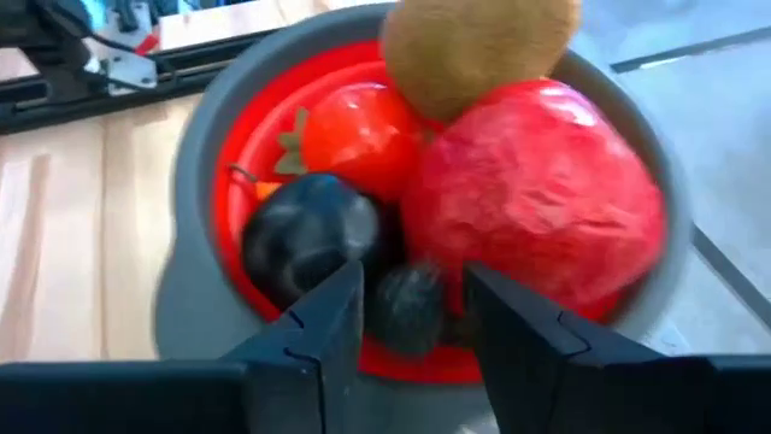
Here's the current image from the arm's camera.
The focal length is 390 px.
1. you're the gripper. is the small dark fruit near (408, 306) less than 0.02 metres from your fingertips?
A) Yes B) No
A) Yes
